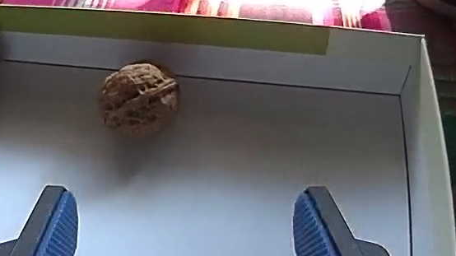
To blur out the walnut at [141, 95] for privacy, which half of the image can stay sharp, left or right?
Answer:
Right.
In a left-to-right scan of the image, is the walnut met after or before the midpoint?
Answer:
Before.
